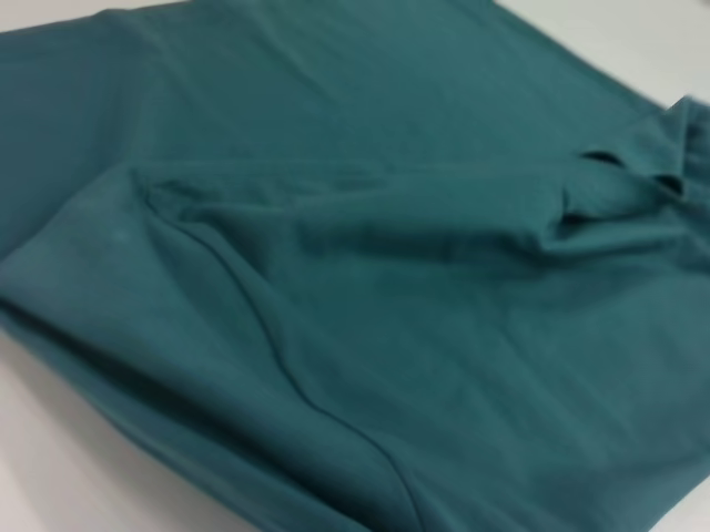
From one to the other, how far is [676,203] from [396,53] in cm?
21.7

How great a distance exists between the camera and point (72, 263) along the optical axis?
28.0 cm

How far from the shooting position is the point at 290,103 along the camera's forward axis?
0.414m

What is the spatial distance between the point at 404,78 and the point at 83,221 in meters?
0.262

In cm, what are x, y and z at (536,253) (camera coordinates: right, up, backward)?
(10.1, 0.9, -36.4)

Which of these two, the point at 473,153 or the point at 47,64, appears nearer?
the point at 47,64

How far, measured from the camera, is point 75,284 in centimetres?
27.3

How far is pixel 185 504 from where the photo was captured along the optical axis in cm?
23.1

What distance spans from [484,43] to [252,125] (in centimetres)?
25.2

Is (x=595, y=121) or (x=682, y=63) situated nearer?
(x=595, y=121)

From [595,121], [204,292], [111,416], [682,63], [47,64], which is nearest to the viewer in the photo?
[111,416]

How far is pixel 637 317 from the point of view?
36.1 cm

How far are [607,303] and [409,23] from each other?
11.38 inches

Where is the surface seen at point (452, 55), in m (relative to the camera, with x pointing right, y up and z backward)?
(0.080, 0.164, -0.520)

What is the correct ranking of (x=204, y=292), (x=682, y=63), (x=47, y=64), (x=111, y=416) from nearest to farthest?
1. (x=111, y=416)
2. (x=204, y=292)
3. (x=47, y=64)
4. (x=682, y=63)

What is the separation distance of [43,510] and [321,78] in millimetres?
314

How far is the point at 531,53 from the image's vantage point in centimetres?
56.3

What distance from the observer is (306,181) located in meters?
0.360

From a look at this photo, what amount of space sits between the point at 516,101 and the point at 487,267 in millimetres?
196

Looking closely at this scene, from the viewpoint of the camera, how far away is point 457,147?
43.0 centimetres

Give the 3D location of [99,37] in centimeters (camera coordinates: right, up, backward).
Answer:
(-14.8, 13.9, -40.6)

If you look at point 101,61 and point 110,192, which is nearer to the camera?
point 110,192

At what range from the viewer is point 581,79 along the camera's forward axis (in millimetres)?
555
